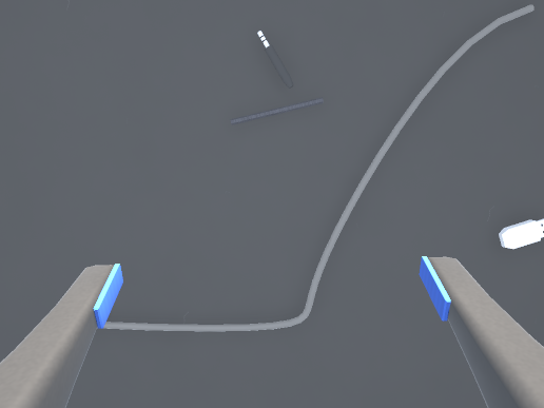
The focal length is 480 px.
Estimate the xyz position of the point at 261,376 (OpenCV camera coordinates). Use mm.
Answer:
(-8, 143, 401)

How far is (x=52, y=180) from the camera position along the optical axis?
376 millimetres

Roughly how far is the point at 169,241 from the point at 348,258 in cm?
14.7

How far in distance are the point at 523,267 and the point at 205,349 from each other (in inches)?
10.79

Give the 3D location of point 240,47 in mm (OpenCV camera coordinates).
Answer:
(-25, -123, 376)

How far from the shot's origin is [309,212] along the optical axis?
0.39 meters

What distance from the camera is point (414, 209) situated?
39.6cm

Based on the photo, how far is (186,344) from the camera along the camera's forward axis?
1.293 feet

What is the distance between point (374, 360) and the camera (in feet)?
1.33

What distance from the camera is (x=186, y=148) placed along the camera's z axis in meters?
0.38

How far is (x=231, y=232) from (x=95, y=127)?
13.6 cm

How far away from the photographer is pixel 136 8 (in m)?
0.37

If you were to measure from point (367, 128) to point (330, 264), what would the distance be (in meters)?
0.12

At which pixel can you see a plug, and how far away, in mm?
(523, 233), 395 mm

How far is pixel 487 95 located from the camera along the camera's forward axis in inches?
15.40
